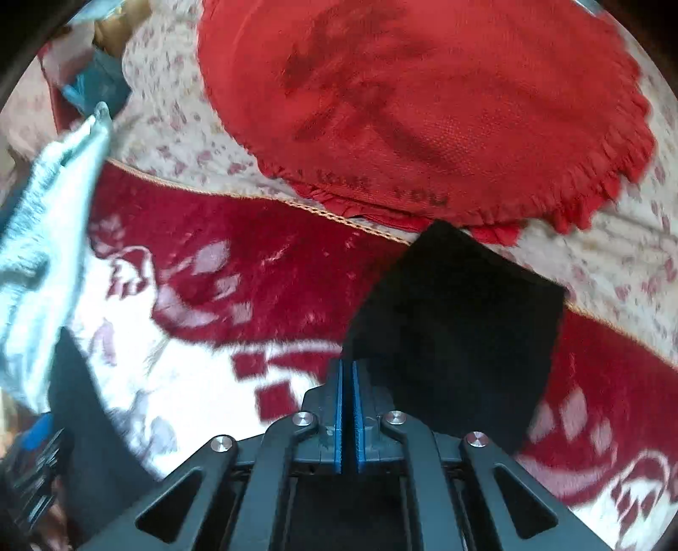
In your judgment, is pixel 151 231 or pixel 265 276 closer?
pixel 265 276

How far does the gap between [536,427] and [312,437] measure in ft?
0.396

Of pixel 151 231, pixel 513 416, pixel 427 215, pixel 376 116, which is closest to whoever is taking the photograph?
pixel 513 416

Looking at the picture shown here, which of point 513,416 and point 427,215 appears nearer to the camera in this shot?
point 513,416

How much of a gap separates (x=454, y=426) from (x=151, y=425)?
0.595 ft

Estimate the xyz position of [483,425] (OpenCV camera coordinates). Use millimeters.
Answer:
(71, 63, 105)

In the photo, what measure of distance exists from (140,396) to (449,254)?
232 mm

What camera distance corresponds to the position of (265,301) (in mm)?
154

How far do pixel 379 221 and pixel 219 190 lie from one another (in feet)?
0.716

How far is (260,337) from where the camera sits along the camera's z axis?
143mm

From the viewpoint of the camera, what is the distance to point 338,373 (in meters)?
0.106

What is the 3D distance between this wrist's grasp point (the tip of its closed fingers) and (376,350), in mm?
20

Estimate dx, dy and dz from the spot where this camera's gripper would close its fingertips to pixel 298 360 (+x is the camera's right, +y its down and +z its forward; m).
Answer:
(-0.024, -0.004, 0.005)

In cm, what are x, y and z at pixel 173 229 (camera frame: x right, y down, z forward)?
(-16.3, -6.8, 21.1)

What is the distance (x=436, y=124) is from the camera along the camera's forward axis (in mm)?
127

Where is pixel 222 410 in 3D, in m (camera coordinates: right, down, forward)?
(-0.066, 0.061, 0.124)

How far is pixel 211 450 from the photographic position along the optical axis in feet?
0.198

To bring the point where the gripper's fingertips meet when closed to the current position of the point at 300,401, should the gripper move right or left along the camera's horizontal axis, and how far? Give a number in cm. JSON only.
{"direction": "left", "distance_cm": 2.1}

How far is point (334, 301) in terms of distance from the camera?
15.0 cm

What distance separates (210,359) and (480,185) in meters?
0.211

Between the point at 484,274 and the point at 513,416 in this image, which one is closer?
the point at 513,416

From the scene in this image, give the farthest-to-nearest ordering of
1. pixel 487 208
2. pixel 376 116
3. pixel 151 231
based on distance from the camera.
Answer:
pixel 151 231 > pixel 487 208 > pixel 376 116

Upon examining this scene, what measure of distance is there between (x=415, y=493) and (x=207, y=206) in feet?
0.864

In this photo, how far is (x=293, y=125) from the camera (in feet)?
0.545

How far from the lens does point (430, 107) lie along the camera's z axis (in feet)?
0.388

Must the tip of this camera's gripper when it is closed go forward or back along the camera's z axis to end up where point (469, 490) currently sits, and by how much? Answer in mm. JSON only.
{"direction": "back", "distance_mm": 78}

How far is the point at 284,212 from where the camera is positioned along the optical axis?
0.194m
